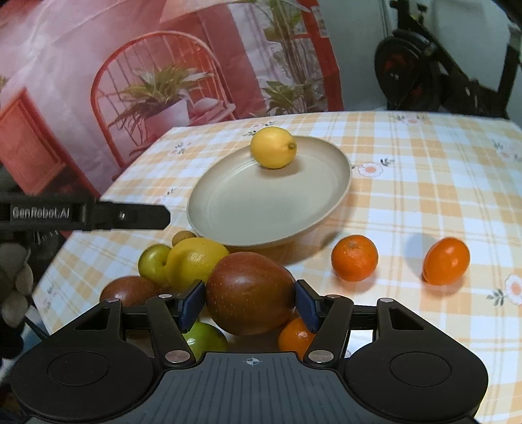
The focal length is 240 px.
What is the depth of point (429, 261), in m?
0.146
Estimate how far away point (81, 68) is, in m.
0.443
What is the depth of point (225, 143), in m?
0.443
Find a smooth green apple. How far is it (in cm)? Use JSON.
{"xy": [153, 259], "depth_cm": 22.1}
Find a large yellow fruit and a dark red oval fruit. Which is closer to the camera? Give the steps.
Large yellow fruit: at (192, 258), depth ≈ 19.4 cm
Dark red oval fruit: at (251, 292), depth ≈ 11.7 cm
Comparison: 11.7 < 19.4
Closer to the camera: dark red oval fruit
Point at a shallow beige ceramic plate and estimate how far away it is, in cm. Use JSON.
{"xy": [241, 204], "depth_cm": 29.6}
